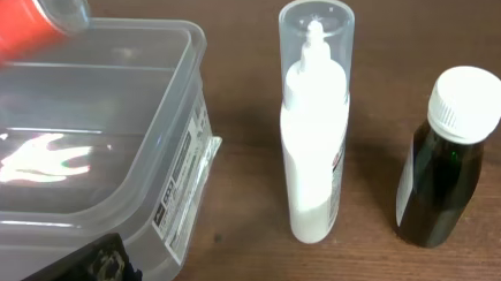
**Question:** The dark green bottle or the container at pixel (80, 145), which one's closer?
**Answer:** dark green bottle

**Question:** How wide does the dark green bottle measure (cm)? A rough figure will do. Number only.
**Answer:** 3

